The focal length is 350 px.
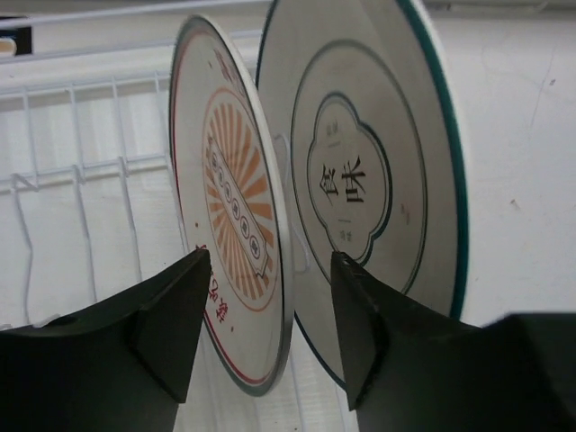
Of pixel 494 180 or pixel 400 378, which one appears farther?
pixel 494 180

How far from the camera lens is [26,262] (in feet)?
0.84

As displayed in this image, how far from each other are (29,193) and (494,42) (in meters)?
0.41

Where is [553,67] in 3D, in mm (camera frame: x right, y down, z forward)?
(250, -139, 321)

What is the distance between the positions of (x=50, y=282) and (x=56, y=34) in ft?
0.62

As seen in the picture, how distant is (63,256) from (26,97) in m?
0.12

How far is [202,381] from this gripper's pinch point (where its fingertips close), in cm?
16.7

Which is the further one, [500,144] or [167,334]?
[500,144]

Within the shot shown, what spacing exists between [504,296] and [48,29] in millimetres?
429

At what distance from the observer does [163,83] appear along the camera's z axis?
0.28 m

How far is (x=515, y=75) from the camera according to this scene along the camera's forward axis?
316mm

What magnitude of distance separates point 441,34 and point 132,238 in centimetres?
31.4

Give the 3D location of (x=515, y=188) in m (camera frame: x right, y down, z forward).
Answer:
(0.206, -0.027, 0.308)

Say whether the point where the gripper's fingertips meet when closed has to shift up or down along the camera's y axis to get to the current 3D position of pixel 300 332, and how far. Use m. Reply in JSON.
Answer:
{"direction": "down", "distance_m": 0.073}

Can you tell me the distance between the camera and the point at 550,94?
31.9cm

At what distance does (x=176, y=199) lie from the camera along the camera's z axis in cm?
27.2

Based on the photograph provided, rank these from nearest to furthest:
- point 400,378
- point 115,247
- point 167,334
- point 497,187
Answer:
1. point 400,378
2. point 167,334
3. point 115,247
4. point 497,187

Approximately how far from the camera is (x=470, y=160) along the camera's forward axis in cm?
30.5

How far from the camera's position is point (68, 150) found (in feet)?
0.87

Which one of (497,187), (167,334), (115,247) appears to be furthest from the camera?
(497,187)

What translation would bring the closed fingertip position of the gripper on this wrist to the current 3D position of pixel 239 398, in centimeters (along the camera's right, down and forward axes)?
(-2.6, 12.0, 12.0)

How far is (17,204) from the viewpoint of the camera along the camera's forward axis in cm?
25.9

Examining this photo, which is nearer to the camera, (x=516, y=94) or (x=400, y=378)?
(x=400, y=378)

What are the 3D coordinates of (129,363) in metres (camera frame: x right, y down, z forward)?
(-0.032, 0.031, 0.075)

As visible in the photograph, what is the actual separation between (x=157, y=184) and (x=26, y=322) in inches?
5.39

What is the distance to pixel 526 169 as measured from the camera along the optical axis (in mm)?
311

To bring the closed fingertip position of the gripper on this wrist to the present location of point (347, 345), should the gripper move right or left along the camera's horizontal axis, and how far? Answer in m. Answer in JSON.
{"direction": "right", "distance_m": 0.026}
